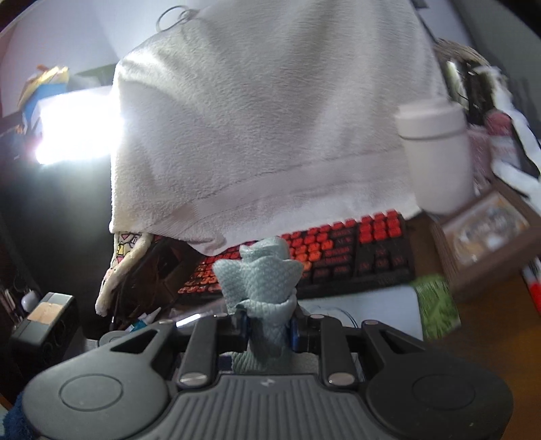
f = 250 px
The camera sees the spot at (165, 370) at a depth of 6.8cm.
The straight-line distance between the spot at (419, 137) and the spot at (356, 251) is 14.9cm.
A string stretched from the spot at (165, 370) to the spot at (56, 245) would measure 46.1cm.
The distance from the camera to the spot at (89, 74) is 44.4cm.
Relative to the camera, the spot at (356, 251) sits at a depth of 27.7cm.
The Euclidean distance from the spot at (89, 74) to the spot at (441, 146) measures 82.1cm.
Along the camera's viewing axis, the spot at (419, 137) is 21.5cm out.
